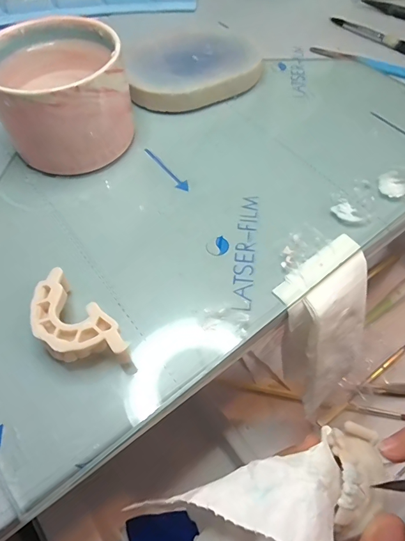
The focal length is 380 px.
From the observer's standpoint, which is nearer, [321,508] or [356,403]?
[321,508]

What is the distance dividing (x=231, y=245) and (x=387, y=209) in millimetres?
96

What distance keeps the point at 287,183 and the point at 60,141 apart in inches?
5.43

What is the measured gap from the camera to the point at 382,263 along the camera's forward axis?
16.06 inches

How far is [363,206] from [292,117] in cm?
9.2

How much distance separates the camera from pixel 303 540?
0.469 feet

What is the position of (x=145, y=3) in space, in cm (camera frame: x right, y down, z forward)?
(-5.4, -25.3, 36.6)

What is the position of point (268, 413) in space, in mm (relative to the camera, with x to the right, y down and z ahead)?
(58, 125, 336)

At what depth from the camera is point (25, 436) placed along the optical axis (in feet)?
0.543

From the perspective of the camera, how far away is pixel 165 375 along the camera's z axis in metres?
0.179

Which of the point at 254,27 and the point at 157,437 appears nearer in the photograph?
the point at 157,437

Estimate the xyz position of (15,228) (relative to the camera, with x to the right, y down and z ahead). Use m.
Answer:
(-0.110, -0.024, 0.225)

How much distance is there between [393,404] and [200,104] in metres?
0.295

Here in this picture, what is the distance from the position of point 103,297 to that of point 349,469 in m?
0.140

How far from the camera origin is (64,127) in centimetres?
21.4

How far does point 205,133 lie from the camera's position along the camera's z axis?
26.9 centimetres

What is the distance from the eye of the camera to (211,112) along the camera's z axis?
0.916 ft

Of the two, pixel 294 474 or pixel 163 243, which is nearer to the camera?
pixel 294 474

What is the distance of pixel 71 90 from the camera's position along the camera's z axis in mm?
200

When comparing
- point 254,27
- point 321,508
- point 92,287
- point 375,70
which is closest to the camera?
point 321,508

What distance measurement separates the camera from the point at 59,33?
0.790ft

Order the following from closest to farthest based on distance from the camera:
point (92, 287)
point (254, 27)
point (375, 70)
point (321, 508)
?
point (321, 508) → point (92, 287) → point (375, 70) → point (254, 27)

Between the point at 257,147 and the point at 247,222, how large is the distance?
68 mm
